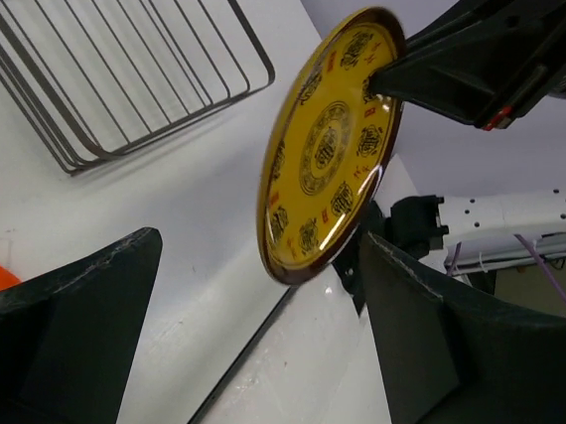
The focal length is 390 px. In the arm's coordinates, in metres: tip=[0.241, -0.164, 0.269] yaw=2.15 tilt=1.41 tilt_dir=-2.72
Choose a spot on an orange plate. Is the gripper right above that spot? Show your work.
Orange plate: at (331, 142)
Where the gripper would land: (51, 315)
Error right in the image ≈ 0.064 m
Error up in the image ≈ 0.081 m
Image right, in the arm's axes = (cos(yaw), sin(yaw)) = (cos(2.15), sin(2.15)) = (-0.547, 0.837)
Image up, in the arm's axes = (-sin(yaw), cos(yaw)) = (-0.837, -0.547)
Move = error right · image right + error up · image up = 0.064 · (-0.547, 0.837) + 0.081 · (-0.837, -0.547) = (-0.103, 0.009) m
New position = tip + move = (0.241, -0.164) + (-0.103, 0.009) = (0.138, -0.155) m
Length of the move = √((-0.103)² + 0.009²) = 0.103 m
Lined up (within 0.02 m)? 0.103 ≥ 0.02, so no
